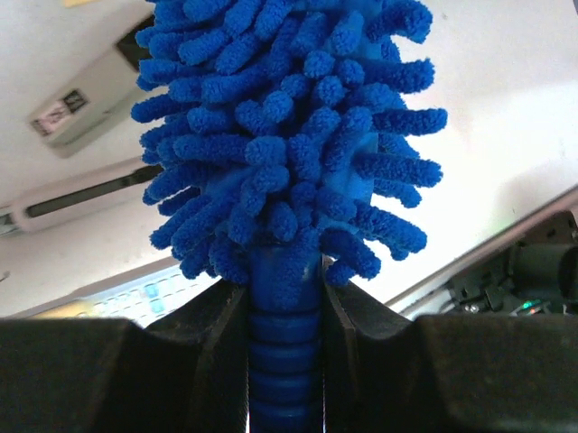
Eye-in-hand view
[request] Check which of the spot at (544, 233) and the spot at (25, 19) is farther from the camera.
(1) the spot at (25, 19)
(2) the spot at (544, 233)
[reply] (2) the spot at (544, 233)
[request] distance camera the spot at (468, 187)
(1) 39.6 centimeters
(2) 20.2 centimeters
[reply] (1) 39.6 centimeters
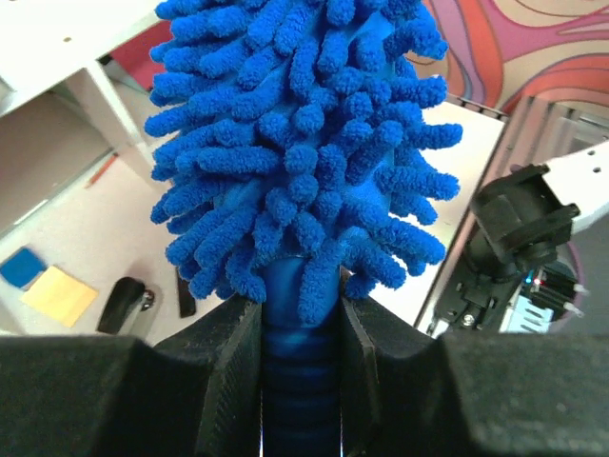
[request] Check which of the spot at (258, 27) and the spot at (241, 346) is farther from the camera.
(1) the spot at (258, 27)
(2) the spot at (241, 346)
[reply] (1) the spot at (258, 27)
[request] distance camera the spot at (544, 369)
(1) 3.2 centimeters
(2) 0.8 centimeters
(3) 1.6 centimeters
[reply] (1) 3.2 centimeters
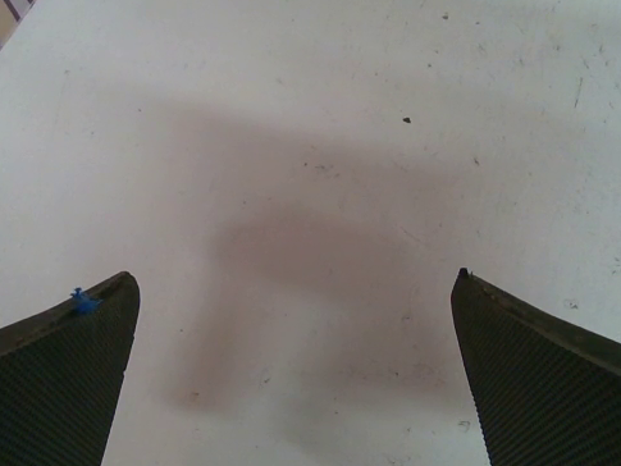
[request] Check which of the spot at (62, 347) and the spot at (50, 247) is farther from the camera.
(1) the spot at (62, 347)
(2) the spot at (50, 247)
[reply] (2) the spot at (50, 247)
[request] distance camera the spot at (515, 164)
(1) 10.6 centimeters
(2) 20.4 centimeters
(3) 39.4 centimeters
(4) 5.5 centimeters
[reply] (2) 20.4 centimeters
